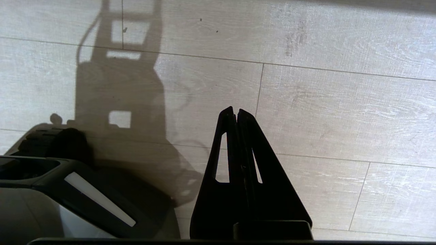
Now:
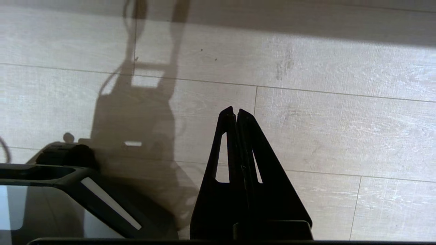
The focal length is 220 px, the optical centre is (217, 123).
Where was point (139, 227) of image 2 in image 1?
[132, 223]
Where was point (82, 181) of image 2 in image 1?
[66, 178]
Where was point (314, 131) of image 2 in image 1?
[324, 114]
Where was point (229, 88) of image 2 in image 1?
[231, 65]
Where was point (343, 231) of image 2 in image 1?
[345, 215]
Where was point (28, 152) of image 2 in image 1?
[14, 134]
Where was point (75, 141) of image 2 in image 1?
[63, 122]
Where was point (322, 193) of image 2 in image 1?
[327, 179]
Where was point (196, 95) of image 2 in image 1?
[194, 72]
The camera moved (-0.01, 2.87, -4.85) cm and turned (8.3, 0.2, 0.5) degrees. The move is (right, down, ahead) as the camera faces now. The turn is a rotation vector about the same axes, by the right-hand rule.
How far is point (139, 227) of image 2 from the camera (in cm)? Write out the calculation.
Same point in image 1: (132, 223)
Lens distortion: small
Corrected for the turn = (132, 223) rotated by (-8.3, -0.2, -0.5) degrees = (125, 265)
Disparity in y = 265 - 227 = 38 px
Pixels from centre = 265 - 123 = 142 px
Depth = (focal length * move down - pixels from centre * move ahead) / disparity = (220 * 2.87 - 142 * (-4.85)) / 38 = (631.4 - (-688.7)) / 38 = 1320.1 / 38 = 34.7 cm
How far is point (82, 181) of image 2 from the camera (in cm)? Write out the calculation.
Same point in image 1: (66, 178)
Lens distortion: small
Corrected for the turn = (66, 178) rotated by (-8.3, -0.2, -0.5) degrees = (58, 215)
Disparity in y = 215 - 181 = 34 px
Pixels from centre = 215 - 123 = 92 px
Depth = (focal length * move down - pixels from centre * move ahead) / disparity = (220 * 2.87 - 92 * (-4.85)) / 34 = (631.4 - (-446.2)) / 34 = 1077.6 / 34 = 31.7 cm
